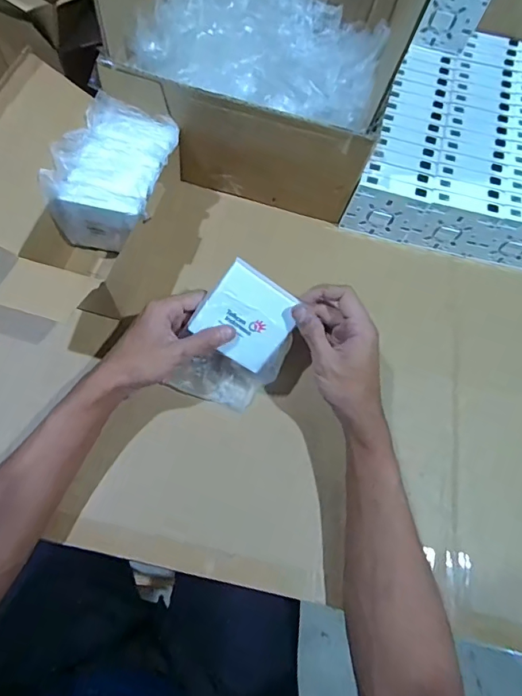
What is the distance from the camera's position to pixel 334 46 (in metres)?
0.578

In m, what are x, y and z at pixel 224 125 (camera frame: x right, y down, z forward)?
(-0.042, -0.256, 0.493)

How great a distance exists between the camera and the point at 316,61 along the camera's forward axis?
56.5cm

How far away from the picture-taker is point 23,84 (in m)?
0.437

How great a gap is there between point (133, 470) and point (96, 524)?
0.058 meters

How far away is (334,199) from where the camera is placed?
545mm

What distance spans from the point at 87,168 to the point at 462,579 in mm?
559

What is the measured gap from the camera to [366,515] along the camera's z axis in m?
0.407

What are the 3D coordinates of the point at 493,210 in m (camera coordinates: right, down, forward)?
(0.271, -0.162, 0.521)

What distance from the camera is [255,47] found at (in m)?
0.535

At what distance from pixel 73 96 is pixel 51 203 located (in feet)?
0.474

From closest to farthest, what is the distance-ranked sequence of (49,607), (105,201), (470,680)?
(105,201) < (49,607) < (470,680)

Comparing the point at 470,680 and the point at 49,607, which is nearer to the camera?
the point at 49,607

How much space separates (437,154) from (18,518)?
1.936ft

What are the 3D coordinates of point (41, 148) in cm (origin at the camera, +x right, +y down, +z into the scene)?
(-24.6, -22.3, 47.3)

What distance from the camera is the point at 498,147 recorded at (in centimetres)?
55.2

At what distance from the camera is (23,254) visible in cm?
43.3

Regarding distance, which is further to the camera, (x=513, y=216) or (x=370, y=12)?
(x=370, y=12)

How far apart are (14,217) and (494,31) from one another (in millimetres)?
698

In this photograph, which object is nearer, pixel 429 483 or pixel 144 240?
pixel 429 483

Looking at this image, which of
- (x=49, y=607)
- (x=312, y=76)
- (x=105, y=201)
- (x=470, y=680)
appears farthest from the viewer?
(x=470, y=680)

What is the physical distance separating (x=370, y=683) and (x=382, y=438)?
7.62 inches

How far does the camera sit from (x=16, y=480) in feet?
1.233
